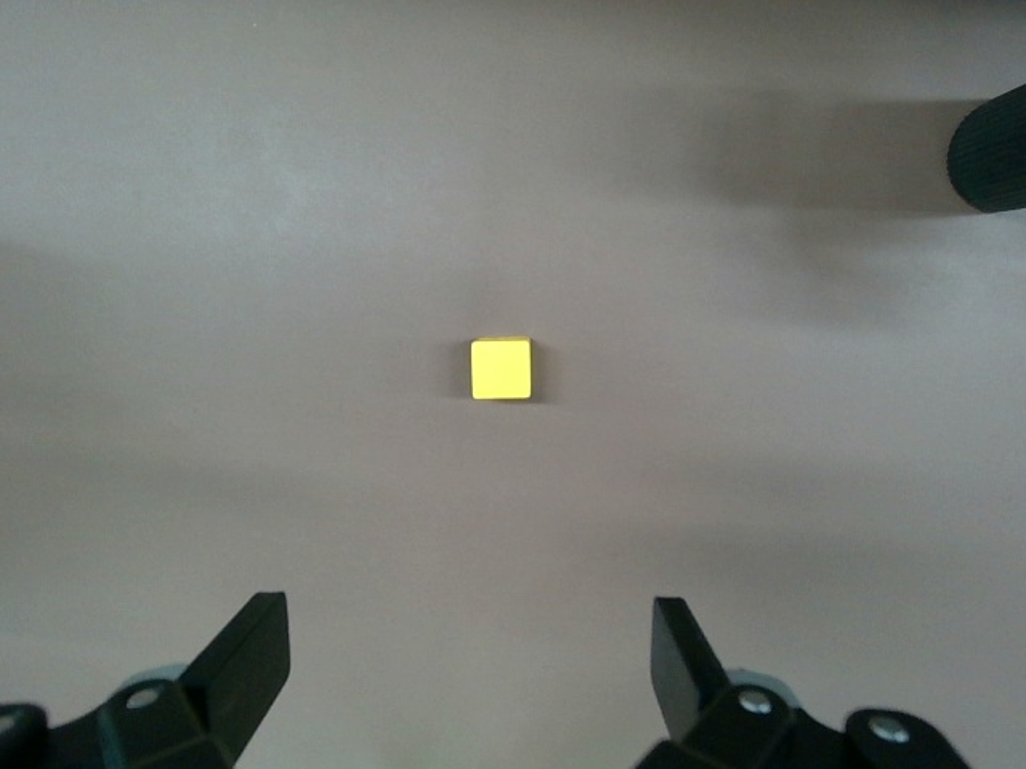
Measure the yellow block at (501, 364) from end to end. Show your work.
Real size ≈ 5.0 cm
Endpoints: (501, 338), (501, 398)
Size in pixels = 398 - 338 = 60 px
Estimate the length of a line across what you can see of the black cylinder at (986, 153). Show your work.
Real size ≈ 8.6 cm
Endpoints: (986, 103), (986, 212)
Size in pixels = 212 - 103 = 109 px
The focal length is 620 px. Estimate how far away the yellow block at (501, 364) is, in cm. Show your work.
Distance = focal length * real size / size in pixels = 620 * 5.0 / 60 = 51.7 cm
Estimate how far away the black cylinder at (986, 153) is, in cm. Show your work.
Distance = focal length * real size / size in pixels = 620 * 8.6 / 109 = 48.9 cm
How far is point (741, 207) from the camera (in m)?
0.543
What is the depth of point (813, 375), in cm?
56.2
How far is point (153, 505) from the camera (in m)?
0.607
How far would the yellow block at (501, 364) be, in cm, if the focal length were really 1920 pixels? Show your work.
Distance = focal length * real size / size in pixels = 1920 * 5.0 / 60 = 160.0 cm
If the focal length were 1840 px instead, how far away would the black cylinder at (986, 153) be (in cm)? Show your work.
Distance = focal length * real size / size in pixels = 1840 * 8.6 / 109 = 145.2 cm
